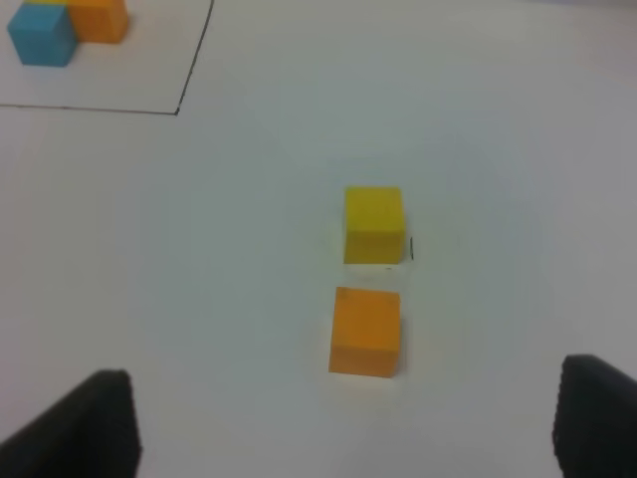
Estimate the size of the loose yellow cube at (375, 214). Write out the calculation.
True size: about 5.4 cm
Edges: (375, 186), (375, 263)
Size in pixels = 263 - 186 = 77 px
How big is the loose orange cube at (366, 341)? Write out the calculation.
True size: about 5.1 cm
Edges: (363, 374), (371, 291)
Size in pixels = sqrt((371 - 363)^2 + (374 - 291)^2) = 83 px
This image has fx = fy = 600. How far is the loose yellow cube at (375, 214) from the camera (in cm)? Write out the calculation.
Distance from the camera = focal length * true size / size in pixels = 600 * 5.4 / 77 = 42.1 cm
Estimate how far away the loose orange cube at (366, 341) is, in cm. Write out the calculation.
Distance from the camera = focal length * true size / size in pixels = 600 * 5.1 / 83 = 36.9 cm
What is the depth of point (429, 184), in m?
0.48
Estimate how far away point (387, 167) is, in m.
0.49
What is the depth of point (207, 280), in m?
0.42
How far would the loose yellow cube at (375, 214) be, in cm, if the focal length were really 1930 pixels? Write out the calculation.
Distance from the camera = focal length * true size / size in pixels = 1930 * 5.4 / 77 = 135.4 cm
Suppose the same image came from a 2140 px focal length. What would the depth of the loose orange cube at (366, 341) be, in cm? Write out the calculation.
Distance from the camera = focal length * true size / size in pixels = 2140 * 5.1 / 83 = 131.5 cm
